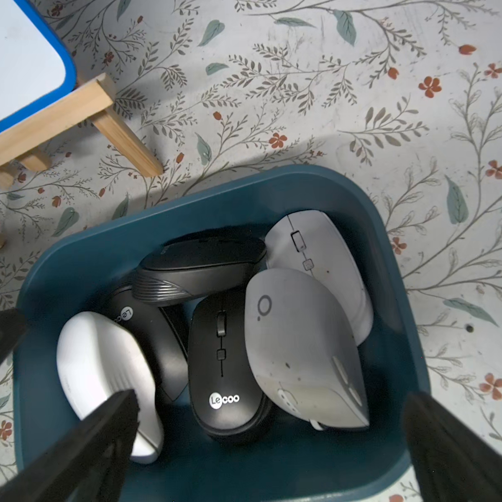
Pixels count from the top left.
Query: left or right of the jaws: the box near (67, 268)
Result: left
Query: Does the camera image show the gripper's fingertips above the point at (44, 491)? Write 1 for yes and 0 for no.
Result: 1
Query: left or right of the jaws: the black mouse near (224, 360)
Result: left
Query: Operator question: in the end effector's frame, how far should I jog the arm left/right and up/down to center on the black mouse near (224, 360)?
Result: left 34mm, down 54mm
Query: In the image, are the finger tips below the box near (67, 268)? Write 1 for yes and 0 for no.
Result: 1
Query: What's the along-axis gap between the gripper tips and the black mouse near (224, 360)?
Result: 68mm
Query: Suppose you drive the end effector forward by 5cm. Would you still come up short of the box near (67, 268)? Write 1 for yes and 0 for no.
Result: 1
